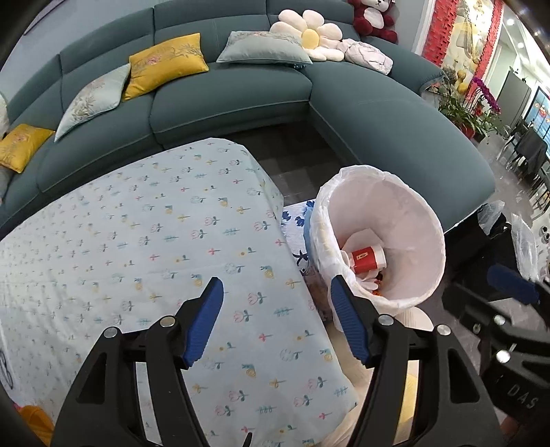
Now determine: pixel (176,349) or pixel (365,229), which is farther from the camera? Pixel (365,229).
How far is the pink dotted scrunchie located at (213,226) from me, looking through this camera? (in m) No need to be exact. I don't see a pink dotted scrunchie.
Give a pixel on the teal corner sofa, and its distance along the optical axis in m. (241,93), 0.72 m
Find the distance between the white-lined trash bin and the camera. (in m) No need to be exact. About 0.36 m.
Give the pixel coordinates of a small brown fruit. I can't spot any small brown fruit.
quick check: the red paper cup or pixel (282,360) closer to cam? Pixel (282,360).
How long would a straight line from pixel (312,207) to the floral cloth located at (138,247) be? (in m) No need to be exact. About 0.49 m.
